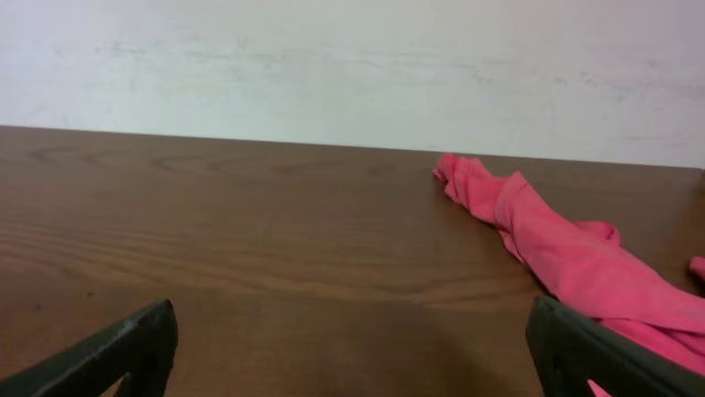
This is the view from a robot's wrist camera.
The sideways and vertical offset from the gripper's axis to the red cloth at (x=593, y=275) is 20.1 cm right and 10.9 cm down.
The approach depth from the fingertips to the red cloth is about 17.0 cm.
